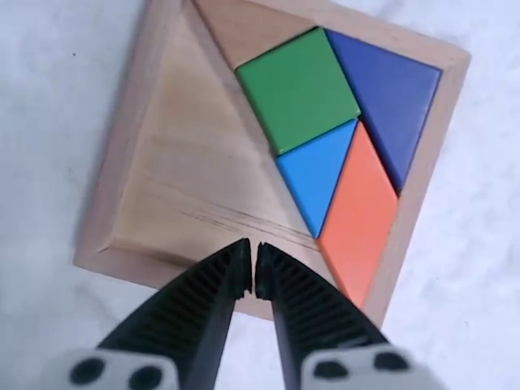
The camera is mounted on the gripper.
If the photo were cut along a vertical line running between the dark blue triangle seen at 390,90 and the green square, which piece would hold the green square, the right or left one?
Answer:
left
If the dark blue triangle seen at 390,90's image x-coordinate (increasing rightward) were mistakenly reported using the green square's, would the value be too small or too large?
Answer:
too small
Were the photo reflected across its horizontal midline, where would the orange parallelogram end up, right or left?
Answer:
right
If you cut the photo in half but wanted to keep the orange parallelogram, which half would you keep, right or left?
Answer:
right
